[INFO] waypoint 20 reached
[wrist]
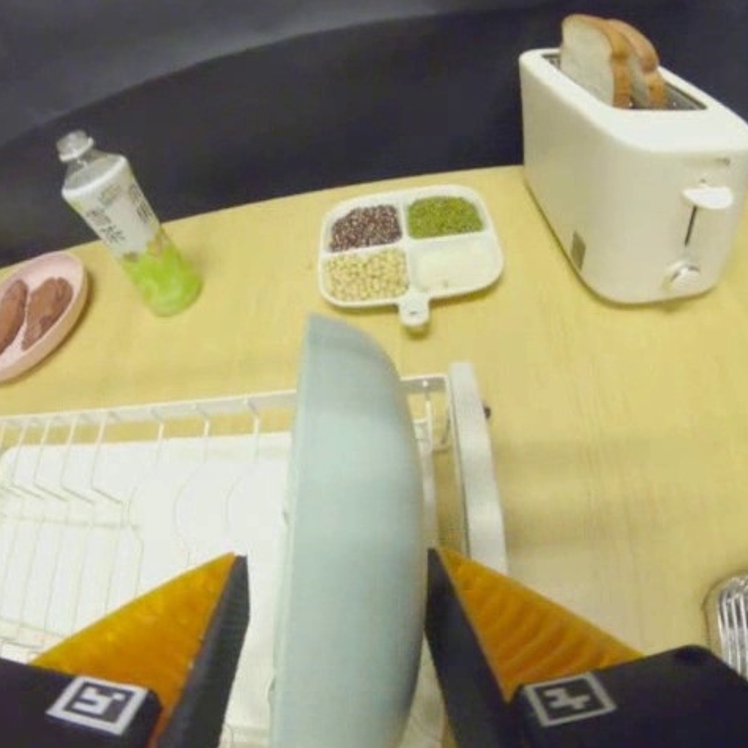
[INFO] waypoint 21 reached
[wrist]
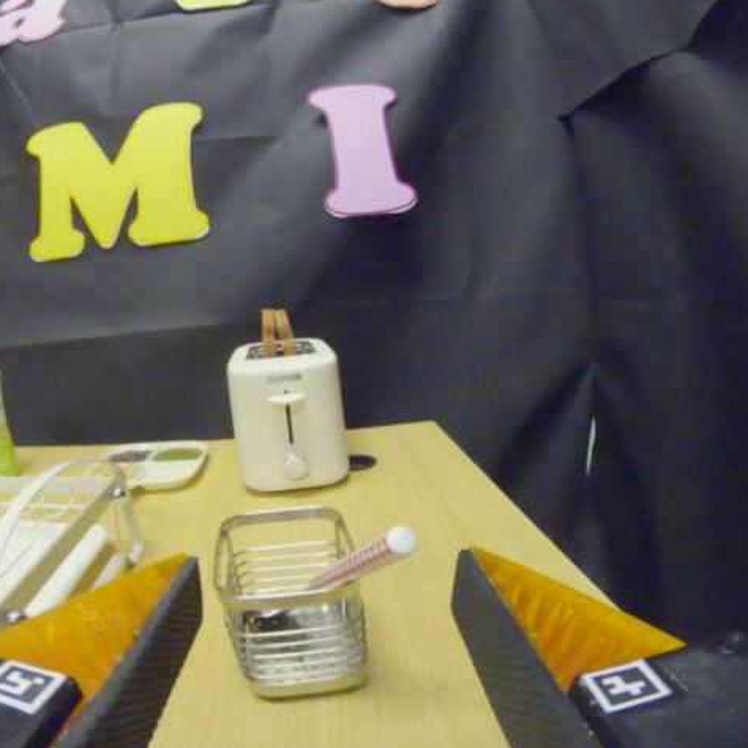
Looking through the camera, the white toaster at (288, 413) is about 0.522 meters away.
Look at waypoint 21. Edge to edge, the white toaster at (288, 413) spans 0.114 meters.
